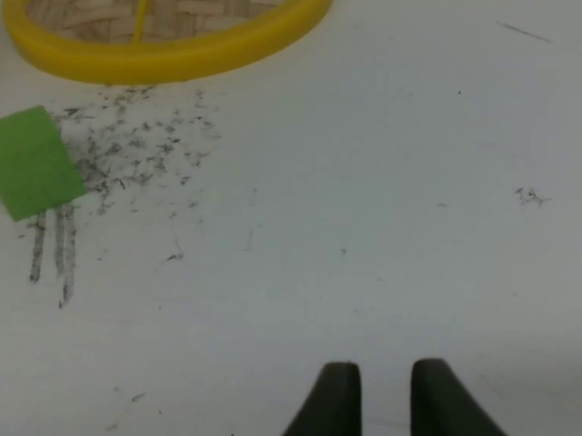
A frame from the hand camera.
- Please determine how far apart the surface at [577, 332] and the surface at [128, 171] are.
- I'd say 21.0 cm.
- What's the spatial distance between the surface at [423, 307] and the surface at [320, 36]?
- Around 20.3 cm, point to point.
- the depth at the surface at [546, 23]?
- About 38.7 cm from the camera.
- Straight-line distance, the surface at [85, 118] to the surface at [113, 130]?
- 2.1 cm
- Estimate the distance between the camera and the surface at [577, 332].
- Depth: 24.1 cm.
